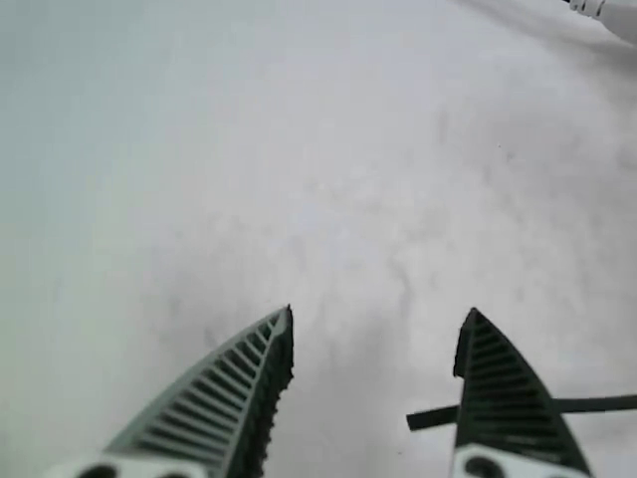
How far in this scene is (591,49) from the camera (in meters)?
0.201

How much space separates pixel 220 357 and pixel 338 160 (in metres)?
0.137

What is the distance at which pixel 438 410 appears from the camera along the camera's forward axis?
0.154 metres

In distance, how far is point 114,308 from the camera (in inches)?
8.74

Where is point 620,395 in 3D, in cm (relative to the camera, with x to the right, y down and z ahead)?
(9.3, 4.9, 13.9)

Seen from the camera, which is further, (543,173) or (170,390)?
(543,173)

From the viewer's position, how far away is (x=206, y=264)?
0.216 meters

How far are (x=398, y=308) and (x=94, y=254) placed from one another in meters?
0.169

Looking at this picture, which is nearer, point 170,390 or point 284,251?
point 170,390

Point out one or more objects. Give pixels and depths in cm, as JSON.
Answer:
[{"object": "bare bench", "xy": [249, 149], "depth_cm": 24.3}]

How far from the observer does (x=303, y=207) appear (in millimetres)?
213

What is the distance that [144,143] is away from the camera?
0.900 ft

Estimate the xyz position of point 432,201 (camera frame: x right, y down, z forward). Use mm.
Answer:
(48, -16, 192)

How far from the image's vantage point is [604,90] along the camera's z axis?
0.190 metres

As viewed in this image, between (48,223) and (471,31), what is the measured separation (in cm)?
26.0

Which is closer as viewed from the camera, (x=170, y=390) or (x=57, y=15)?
(x=170, y=390)

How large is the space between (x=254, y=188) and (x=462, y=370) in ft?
0.494

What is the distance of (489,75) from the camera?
8.39 inches
